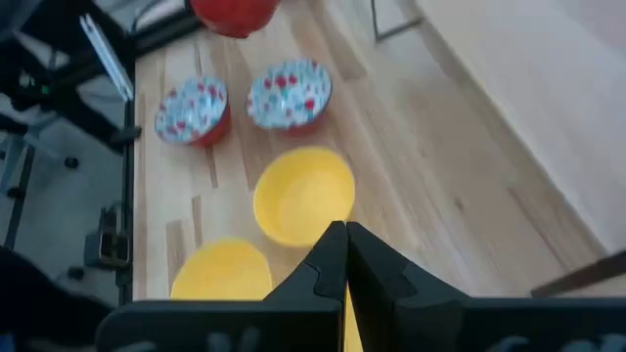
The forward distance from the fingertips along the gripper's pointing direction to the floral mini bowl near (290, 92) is 0.387 m.
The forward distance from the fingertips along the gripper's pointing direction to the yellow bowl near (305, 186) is 0.282 m.
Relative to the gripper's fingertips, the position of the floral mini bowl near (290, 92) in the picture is higher.
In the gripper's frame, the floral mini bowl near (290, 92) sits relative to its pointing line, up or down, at 0.009 m up.
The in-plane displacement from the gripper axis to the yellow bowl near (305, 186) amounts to 0.020 m to the left and 0.097 m down.
